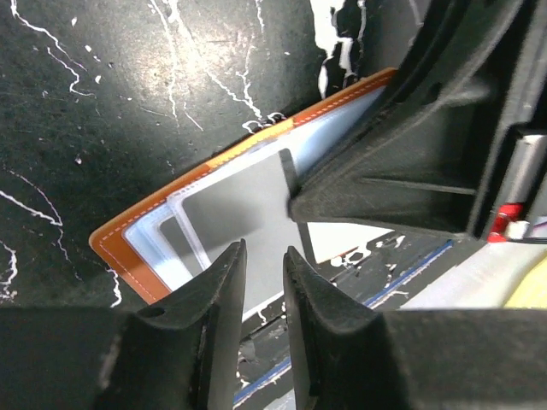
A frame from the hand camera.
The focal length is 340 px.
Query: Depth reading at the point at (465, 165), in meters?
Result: 0.14
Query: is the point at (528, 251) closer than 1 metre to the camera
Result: yes
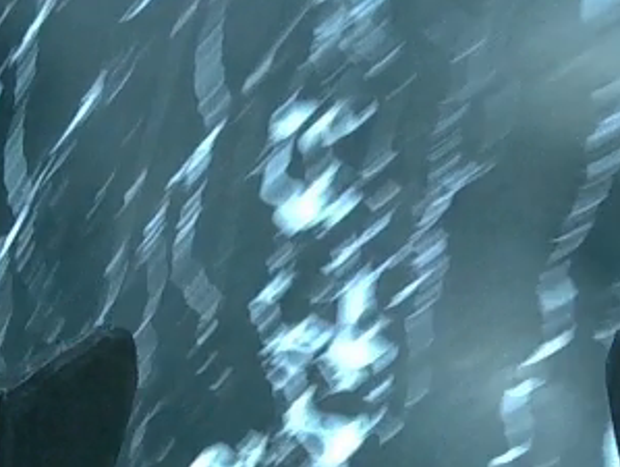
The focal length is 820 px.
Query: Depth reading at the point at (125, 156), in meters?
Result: 0.31
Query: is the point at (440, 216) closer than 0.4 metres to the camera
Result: yes
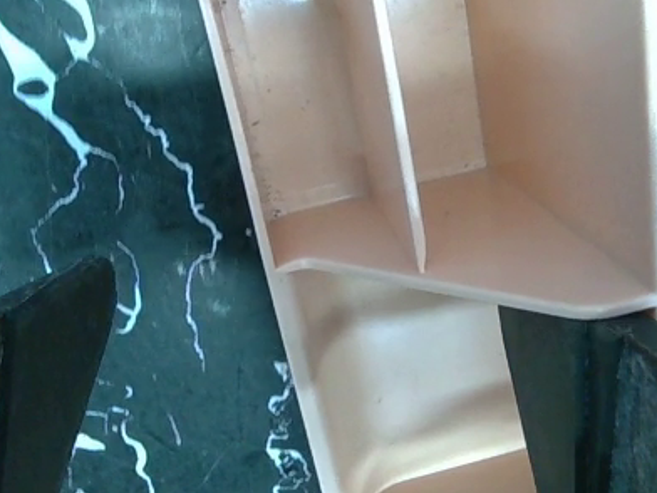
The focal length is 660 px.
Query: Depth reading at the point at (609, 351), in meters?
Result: 0.10
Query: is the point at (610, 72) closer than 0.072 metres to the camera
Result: no
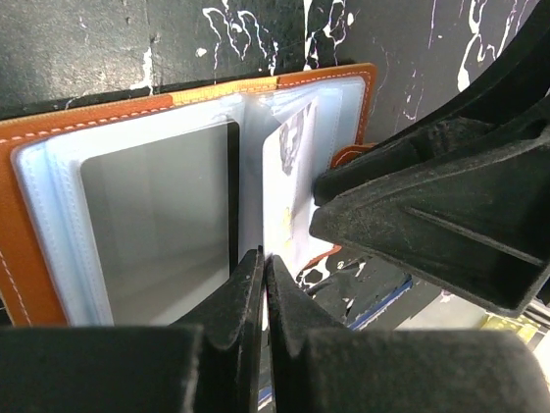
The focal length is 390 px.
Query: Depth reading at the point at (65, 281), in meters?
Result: 0.11
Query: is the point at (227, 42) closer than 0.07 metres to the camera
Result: no
